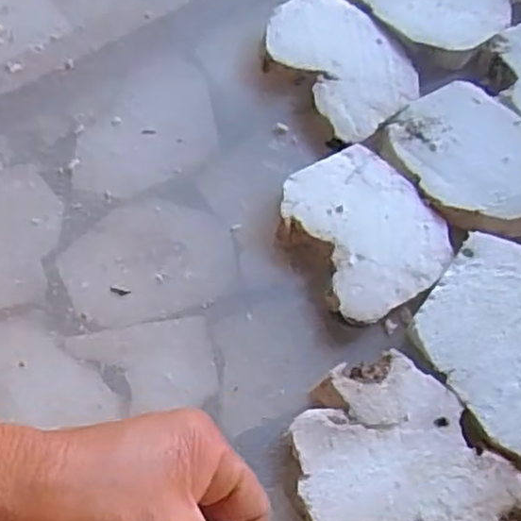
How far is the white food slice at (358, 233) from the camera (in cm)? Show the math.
Opposite edges: (326, 157), (411, 301)
True size ≈ 8.9 cm
Size in pixels = √((411 - 326)² + (301 - 157)²) = 167 px
Focal length ≈ 670 px
Distance from the camera = focal length · true size / size in pixels = 670 · 8.9 / 167 = 35.7 cm
